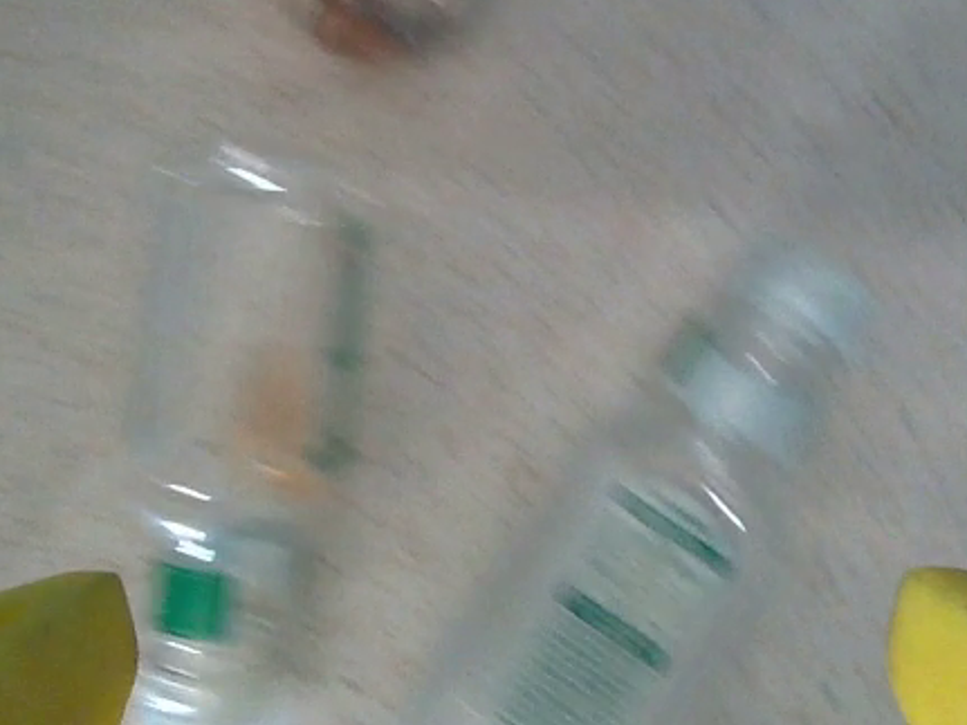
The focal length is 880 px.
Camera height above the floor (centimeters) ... 27
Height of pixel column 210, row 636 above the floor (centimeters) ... 4
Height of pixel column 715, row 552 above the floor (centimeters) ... 6
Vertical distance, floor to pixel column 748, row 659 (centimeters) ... 0
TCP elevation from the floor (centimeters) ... 18
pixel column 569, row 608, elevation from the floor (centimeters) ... 6
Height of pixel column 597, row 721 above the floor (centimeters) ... 6
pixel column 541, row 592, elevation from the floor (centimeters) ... 6
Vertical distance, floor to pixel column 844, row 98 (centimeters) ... 0
